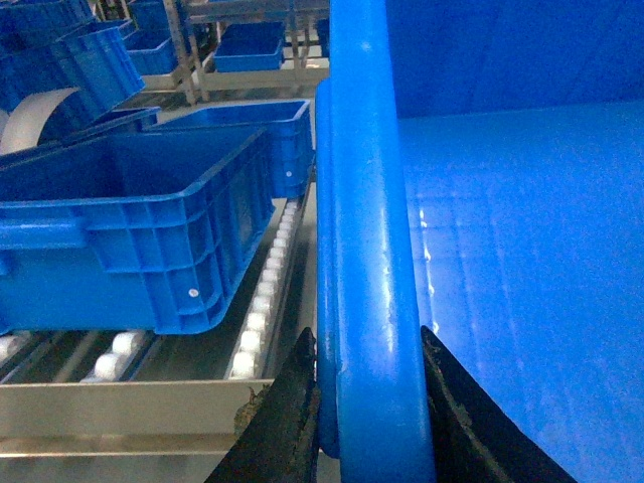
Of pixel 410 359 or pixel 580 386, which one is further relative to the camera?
pixel 580 386

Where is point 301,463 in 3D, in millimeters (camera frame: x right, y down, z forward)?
(-5, 34, 65)

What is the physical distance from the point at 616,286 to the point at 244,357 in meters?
0.334

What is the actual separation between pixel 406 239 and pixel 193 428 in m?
0.395

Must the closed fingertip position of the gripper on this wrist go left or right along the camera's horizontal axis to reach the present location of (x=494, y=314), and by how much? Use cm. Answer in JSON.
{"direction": "right", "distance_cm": 8.5}

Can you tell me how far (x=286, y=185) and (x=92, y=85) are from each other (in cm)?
54.6

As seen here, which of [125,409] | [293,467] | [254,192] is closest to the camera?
[293,467]

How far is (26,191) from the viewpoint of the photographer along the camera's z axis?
0.586m

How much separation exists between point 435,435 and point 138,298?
0.437 meters

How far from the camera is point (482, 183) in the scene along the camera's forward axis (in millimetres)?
271

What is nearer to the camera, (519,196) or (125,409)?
(519,196)

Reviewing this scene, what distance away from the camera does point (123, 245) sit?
0.404m

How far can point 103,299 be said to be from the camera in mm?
447

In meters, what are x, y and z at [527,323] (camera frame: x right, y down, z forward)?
(0.112, 0.042, 0.231)

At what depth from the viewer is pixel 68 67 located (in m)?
0.912

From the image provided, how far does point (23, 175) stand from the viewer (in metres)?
0.588

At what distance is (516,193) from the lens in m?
0.265

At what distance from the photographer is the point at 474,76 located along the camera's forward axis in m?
0.246

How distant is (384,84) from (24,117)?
95.6 centimetres

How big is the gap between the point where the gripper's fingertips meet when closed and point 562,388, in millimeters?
168

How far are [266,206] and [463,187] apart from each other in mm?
525

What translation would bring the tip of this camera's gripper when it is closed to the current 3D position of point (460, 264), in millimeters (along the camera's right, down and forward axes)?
(69, -14, 147)

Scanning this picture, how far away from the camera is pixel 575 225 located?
0.836ft

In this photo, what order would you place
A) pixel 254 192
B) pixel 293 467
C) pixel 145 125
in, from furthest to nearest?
pixel 145 125 → pixel 254 192 → pixel 293 467

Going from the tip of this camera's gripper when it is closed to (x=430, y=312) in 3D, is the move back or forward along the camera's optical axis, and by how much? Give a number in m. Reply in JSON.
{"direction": "forward", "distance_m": 0.134}

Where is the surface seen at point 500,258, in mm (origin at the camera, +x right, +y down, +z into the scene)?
(103, 5, 248)

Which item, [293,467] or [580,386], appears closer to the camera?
[293,467]
